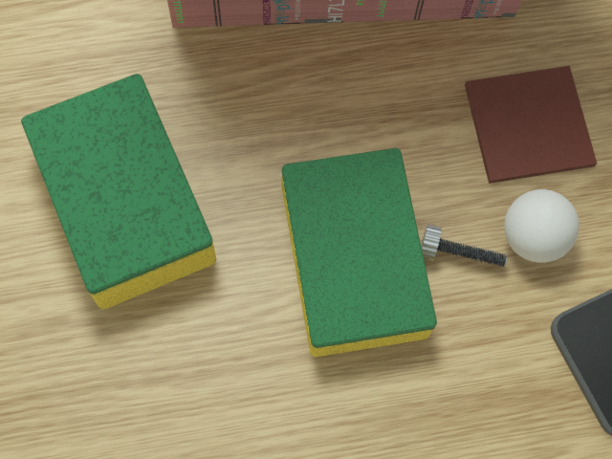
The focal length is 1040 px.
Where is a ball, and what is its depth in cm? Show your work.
Pixel: (541, 226)
Opposite edges: (515, 199), (567, 251)
Apparent span = √((567 - 515)² + (251 - 199)²) = 74 px
Actual span ≈ 3.9 cm
Distance = focal length × actual span / apparent span = 1040 × 3.9 / 74 = 54.8 cm
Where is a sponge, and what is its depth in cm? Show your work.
Pixel: (119, 191)
Opposite edges: (81, 94), (158, 286)
Apparent span = √((158 - 81)² + (286 - 94)²) = 207 px
Actual span ≈ 11.1 cm
Distance = focal length × actual span / apparent span = 1040 × 11.1 / 207 = 55.8 cm
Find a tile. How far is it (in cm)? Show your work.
Pixel: (530, 124)
Opposite edges: (476, 132), (583, 115)
Apparent span = √((583 - 476)² + (132 - 115)²) = 108 px
Actual span ≈ 6.4 cm
Distance = focal length × actual span / apparent span = 1040 × 6.4 / 108 = 61.6 cm
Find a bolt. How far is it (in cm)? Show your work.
Pixel: (457, 249)
Opposite edges: (423, 240), (505, 261)
Apparent span = √((505 - 423)² + (261 - 240)²) = 85 px
Actual span ≈ 4.7 cm
Distance = focal length × actual span / apparent span = 1040 × 4.7 / 85 = 57.5 cm
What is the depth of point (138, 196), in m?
0.547
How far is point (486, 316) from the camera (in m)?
0.573
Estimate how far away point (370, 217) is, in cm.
55.6
